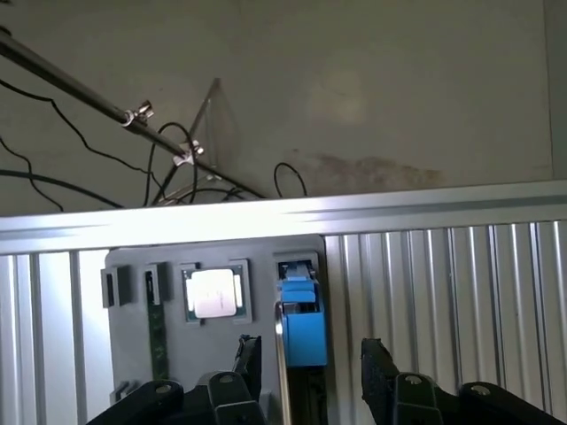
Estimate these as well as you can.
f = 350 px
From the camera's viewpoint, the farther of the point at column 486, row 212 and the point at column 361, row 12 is the point at column 361, row 12.
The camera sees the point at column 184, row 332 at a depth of 12.8 inches.
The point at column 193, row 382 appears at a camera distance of 12.7 inches.
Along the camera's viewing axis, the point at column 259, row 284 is 12.7 inches out.
